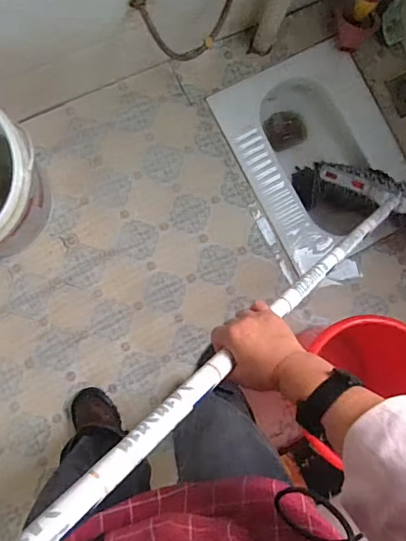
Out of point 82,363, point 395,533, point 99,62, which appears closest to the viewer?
point 395,533

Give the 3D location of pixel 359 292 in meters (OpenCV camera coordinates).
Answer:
(0.403, 0.056, 1.183)

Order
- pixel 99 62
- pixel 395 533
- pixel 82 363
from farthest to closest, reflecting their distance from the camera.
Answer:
1. pixel 82 363
2. pixel 99 62
3. pixel 395 533

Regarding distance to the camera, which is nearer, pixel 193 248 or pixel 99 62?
pixel 99 62

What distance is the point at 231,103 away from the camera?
116.5 cm

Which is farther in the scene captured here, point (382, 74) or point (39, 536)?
point (382, 74)

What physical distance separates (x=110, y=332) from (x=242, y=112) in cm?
66.1

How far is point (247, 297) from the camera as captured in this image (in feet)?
3.793

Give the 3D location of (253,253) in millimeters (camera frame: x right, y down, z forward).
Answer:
(130, -45, 1172)

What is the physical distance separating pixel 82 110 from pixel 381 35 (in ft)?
2.588

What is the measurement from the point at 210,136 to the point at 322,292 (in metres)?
0.493

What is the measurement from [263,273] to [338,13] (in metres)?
0.671

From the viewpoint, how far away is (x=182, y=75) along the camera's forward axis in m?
1.138

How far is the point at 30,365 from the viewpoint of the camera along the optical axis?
1135mm

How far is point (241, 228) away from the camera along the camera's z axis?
46.20 inches

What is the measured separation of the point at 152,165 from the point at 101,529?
826mm

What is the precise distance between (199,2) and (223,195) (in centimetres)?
44.4

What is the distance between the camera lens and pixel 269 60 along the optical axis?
1.192m

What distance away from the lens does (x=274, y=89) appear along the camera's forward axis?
121.8 centimetres

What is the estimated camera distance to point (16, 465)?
1114 millimetres

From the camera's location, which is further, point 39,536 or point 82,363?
point 82,363

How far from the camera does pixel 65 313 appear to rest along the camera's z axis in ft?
3.726

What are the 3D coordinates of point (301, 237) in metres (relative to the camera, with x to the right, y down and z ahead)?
(0.250, -0.085, 1.159)
